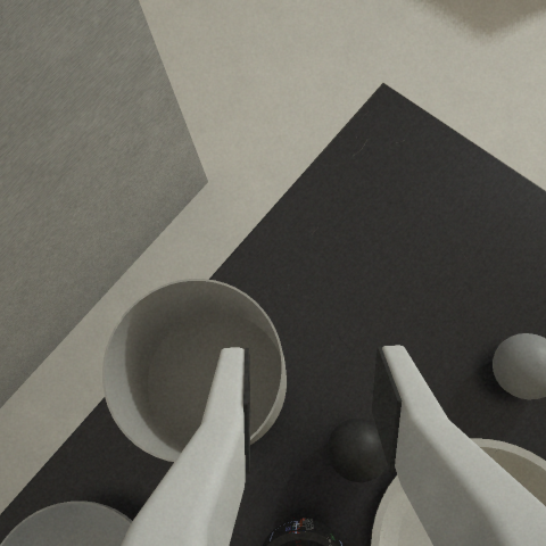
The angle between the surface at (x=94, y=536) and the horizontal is 2°.
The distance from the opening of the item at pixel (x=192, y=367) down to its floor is 88 mm.
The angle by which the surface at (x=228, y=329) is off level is 0°.
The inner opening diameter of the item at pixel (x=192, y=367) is 99 mm.
